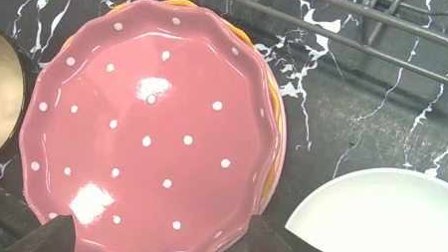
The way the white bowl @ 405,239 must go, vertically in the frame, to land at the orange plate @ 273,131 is up.
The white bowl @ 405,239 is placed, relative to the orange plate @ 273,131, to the right in this shot.
